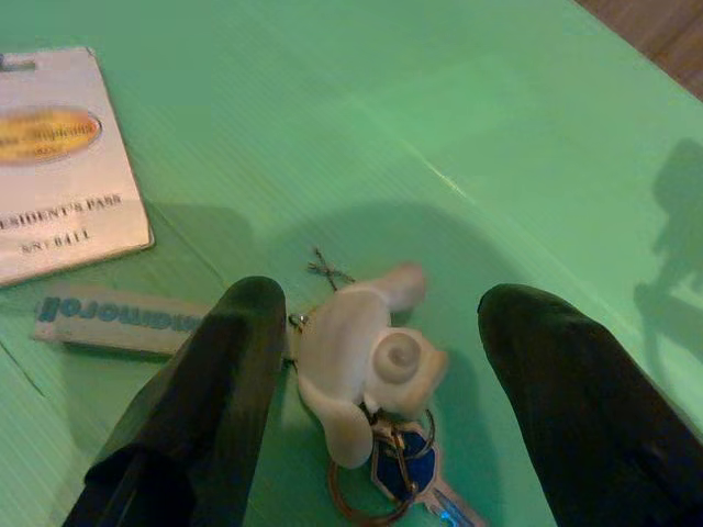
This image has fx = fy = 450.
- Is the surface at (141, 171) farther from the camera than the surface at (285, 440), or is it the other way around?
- The surface at (141, 171)
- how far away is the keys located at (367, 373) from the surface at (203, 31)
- About 143 millimeters
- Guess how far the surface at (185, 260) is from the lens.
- About 132 millimeters
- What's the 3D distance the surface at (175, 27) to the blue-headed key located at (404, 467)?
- About 171 millimeters
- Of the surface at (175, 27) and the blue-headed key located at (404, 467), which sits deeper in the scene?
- The surface at (175, 27)
